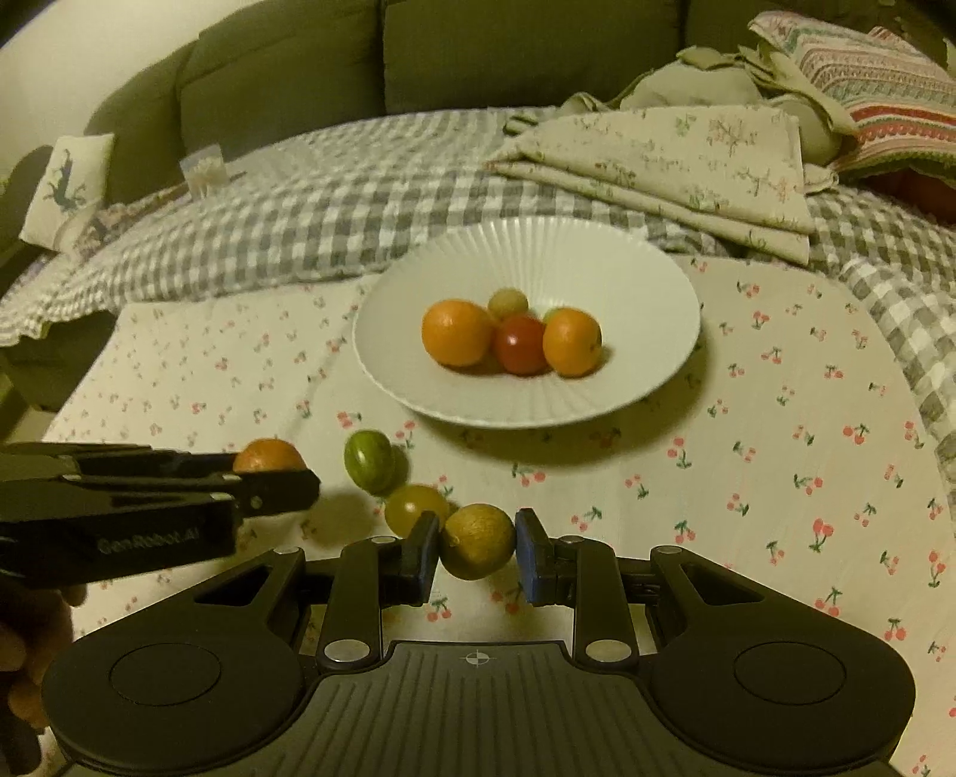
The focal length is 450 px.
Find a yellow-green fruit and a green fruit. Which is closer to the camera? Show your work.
Yellow-green fruit: at (476, 546), depth ~ 12.6 cm
Green fruit: at (370, 457), depth ~ 22.7 cm
Comparison: 12.6 < 22.7
Closer to the camera: yellow-green fruit
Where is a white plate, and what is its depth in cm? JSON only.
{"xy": [596, 268], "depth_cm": 30.4}
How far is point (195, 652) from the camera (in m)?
0.049
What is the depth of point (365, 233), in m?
0.373
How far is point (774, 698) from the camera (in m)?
0.040
